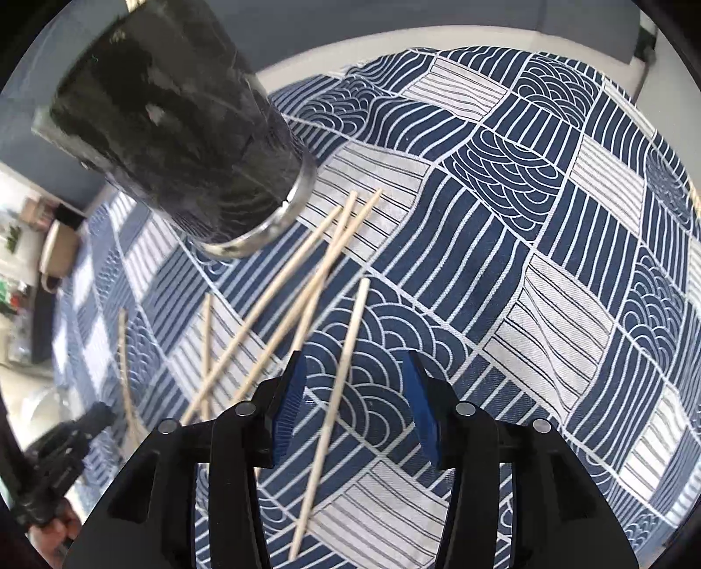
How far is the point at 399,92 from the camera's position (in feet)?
0.585

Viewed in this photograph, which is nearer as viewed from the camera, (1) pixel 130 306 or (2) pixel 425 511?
(2) pixel 425 511

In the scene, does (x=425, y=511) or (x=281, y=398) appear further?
(x=425, y=511)

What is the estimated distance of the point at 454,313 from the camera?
0.130 meters

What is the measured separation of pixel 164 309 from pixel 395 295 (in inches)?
7.14

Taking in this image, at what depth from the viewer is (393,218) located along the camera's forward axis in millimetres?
152

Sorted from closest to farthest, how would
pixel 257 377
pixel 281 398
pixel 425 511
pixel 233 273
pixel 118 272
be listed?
pixel 281 398, pixel 425 511, pixel 257 377, pixel 233 273, pixel 118 272

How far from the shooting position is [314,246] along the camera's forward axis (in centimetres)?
16.0

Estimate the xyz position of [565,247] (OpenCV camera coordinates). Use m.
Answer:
(0.128, -0.026, 0.120)

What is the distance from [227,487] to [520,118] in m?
0.266

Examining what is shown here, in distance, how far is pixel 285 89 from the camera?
0.728 feet

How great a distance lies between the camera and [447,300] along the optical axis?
132 mm

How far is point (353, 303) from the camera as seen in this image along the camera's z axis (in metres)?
0.145

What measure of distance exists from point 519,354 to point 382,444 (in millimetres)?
84

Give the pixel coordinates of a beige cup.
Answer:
(57, 244)

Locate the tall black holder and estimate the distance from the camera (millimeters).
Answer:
(175, 131), 81 millimeters

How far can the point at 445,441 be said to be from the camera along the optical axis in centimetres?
6.5

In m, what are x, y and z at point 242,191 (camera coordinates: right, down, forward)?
(-0.059, -0.056, 0.134)

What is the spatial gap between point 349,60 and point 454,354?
308 millimetres
